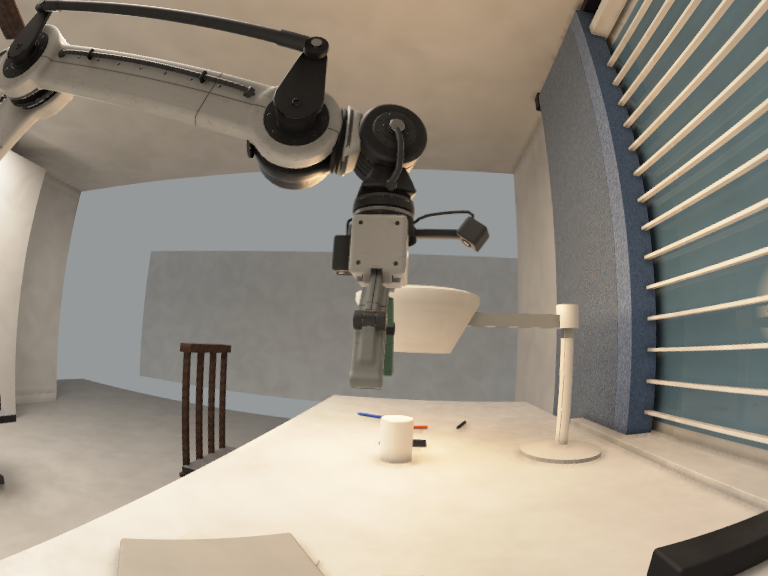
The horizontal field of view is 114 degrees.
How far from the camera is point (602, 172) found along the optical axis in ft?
4.352

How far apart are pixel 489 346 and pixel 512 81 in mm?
5053

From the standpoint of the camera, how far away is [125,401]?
4290mm

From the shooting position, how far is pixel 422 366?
6501 mm

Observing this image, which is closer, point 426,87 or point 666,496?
point 666,496

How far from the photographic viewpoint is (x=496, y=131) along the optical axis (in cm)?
269.7

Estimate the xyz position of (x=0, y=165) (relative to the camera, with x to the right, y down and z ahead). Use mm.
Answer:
(-3489, -1115, 2118)

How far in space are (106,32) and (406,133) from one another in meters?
2.406

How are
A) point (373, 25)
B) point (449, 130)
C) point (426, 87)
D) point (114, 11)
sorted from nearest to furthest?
point (114, 11) → point (373, 25) → point (426, 87) → point (449, 130)

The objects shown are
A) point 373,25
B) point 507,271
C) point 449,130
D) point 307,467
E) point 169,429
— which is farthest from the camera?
point 507,271

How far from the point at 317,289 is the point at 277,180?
21.490 feet

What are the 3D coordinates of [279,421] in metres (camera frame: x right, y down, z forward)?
(-1.339, 1.710, 4.605)

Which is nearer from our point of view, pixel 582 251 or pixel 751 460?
pixel 751 460

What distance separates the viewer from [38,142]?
2511mm

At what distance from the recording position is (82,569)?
274 millimetres

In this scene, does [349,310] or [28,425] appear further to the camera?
[349,310]

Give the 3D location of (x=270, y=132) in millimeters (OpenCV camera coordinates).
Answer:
(-109, -149, 338)

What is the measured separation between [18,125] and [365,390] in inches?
256.46

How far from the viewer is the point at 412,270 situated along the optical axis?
22.205 ft

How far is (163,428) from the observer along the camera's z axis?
342.0cm

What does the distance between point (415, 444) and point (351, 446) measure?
0.198 metres

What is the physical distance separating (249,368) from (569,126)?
6.554 meters

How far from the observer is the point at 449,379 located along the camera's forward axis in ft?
21.091
